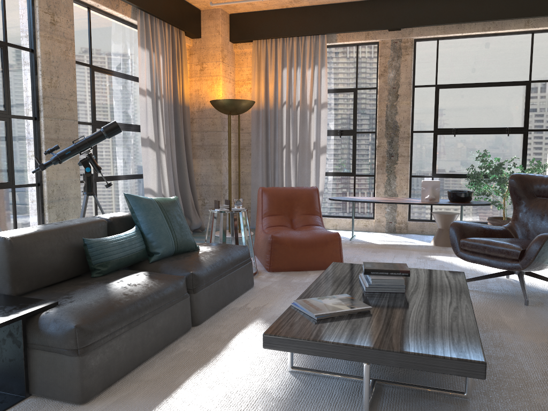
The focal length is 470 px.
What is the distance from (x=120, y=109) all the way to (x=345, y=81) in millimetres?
3203

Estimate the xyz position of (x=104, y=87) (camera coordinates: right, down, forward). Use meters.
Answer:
(-1.93, -1.34, 5.40)

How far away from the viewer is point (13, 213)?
429 cm

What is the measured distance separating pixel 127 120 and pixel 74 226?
326cm

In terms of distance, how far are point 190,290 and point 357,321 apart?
1.20 meters

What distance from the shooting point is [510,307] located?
342 centimetres

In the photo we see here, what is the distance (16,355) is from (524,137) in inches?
246

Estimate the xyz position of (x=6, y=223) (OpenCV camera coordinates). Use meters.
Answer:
(-2.38, 0.16, 4.22)

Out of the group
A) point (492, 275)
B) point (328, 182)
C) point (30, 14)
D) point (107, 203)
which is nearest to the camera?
point (492, 275)

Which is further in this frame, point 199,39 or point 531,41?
point 199,39

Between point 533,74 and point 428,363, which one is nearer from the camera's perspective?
point 428,363

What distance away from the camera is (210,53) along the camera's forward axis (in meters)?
6.92

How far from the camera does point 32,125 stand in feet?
14.6

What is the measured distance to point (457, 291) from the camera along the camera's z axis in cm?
272

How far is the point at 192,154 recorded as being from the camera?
718 centimetres

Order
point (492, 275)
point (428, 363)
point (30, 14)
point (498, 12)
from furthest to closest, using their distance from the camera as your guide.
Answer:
point (498, 12)
point (30, 14)
point (492, 275)
point (428, 363)

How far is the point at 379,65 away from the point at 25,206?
15.8ft

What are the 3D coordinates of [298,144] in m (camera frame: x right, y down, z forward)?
(0.36, -0.88, 6.89)

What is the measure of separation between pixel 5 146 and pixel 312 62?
13.7ft

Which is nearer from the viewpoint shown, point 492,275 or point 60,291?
point 60,291

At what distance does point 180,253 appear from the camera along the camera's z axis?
3378 millimetres

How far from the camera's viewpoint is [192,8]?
6680 millimetres

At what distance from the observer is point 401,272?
2.74m
